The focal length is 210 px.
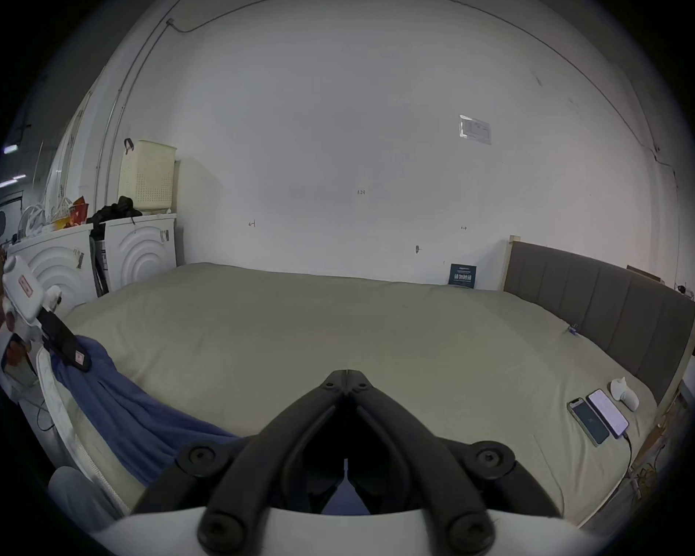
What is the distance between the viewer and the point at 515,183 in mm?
958

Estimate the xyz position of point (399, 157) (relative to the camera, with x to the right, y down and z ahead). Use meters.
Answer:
(0.288, -0.669, 1.008)

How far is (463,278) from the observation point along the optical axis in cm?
113.6

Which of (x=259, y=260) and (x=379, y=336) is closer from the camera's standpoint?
(x=379, y=336)

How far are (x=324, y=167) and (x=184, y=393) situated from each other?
3.787 feet

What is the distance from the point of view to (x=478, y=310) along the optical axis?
0.730 m

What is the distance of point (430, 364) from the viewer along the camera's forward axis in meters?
0.415

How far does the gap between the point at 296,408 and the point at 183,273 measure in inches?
49.30

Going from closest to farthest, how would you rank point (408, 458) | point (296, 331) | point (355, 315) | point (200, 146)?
point (408, 458) < point (296, 331) < point (355, 315) < point (200, 146)

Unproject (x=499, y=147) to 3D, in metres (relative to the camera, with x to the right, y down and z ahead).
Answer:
(0.953, -0.825, 0.912)

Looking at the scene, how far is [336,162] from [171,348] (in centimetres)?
111.5

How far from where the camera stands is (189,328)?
456 mm

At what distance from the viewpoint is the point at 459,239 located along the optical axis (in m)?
1.087

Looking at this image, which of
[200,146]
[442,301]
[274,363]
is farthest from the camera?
[200,146]

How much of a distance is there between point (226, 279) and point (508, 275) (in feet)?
5.062

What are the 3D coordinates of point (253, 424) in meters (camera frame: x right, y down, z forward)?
(-0.141, 0.219, 0.242)

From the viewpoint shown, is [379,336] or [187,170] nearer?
[379,336]

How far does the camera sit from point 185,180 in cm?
111.3

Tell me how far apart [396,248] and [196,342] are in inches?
40.20

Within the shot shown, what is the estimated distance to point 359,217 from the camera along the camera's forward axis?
1.109 meters

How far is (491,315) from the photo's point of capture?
2.221ft

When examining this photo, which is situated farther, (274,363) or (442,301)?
(442,301)

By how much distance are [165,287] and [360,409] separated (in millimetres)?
1052
